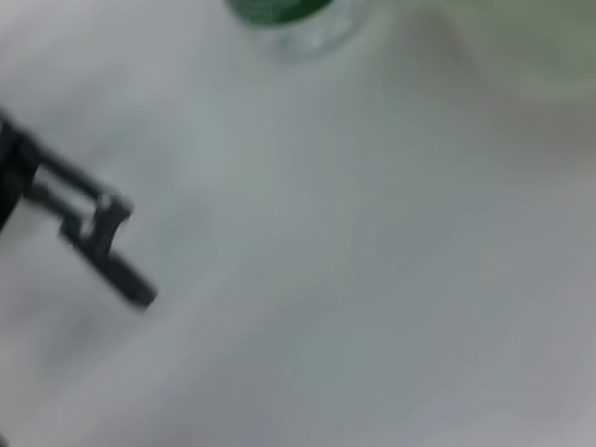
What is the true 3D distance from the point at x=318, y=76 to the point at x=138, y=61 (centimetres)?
About 9.1 centimetres.
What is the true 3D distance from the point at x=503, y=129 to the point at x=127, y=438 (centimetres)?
About 18.7 centimetres.
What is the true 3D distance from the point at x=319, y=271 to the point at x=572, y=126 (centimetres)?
About 10.9 centimetres.
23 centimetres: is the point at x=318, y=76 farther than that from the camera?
Yes.
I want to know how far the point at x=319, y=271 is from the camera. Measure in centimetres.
About 36.3 centimetres.
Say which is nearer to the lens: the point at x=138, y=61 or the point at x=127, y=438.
The point at x=127, y=438.
